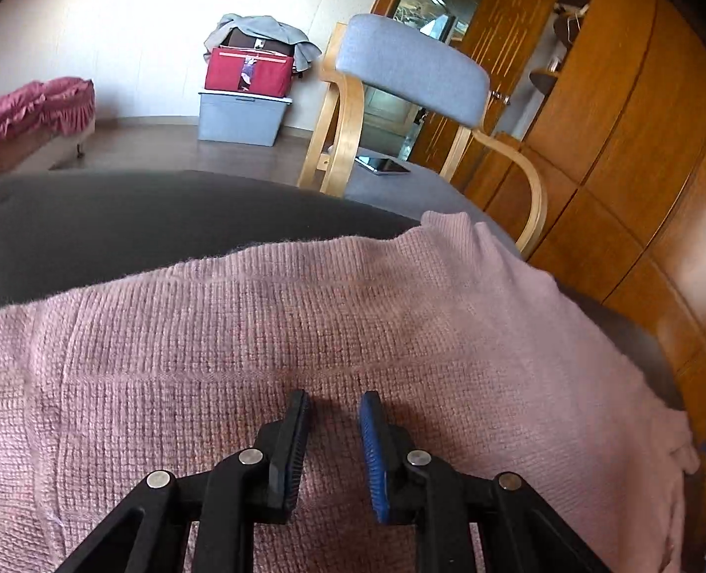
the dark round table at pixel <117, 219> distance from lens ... 16.1 centimeters.
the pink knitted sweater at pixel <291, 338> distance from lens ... 12.9 centimeters.
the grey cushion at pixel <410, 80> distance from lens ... 69.1 centimeters.
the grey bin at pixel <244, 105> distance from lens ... 157.7 centimeters.
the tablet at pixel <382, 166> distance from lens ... 68.0 centimeters.
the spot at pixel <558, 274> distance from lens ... 100.4 centimeters.
